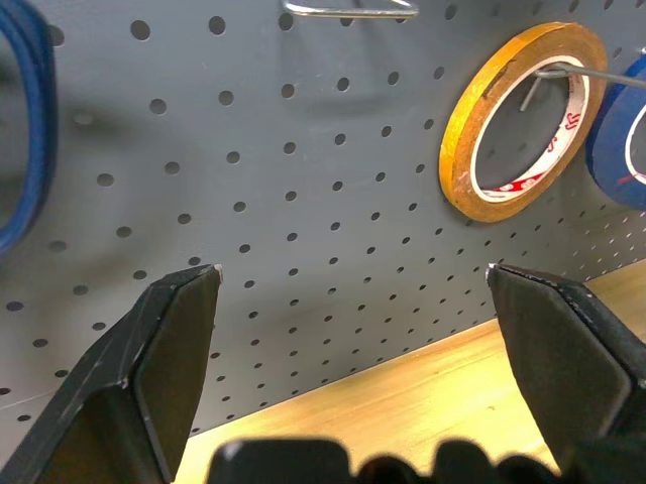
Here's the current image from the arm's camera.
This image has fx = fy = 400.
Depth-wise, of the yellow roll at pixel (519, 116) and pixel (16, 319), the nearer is pixel (16, 319).
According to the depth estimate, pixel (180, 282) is 0.085 m from the camera.
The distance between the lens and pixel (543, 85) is 0.205 m.
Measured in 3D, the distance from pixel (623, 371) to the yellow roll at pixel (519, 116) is 0.184 m.
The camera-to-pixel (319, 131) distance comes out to 0.174 m.
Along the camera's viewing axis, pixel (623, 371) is 0.063 m out.
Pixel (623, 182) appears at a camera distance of 0.247 m.
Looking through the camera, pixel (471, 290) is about 0.309 m away.
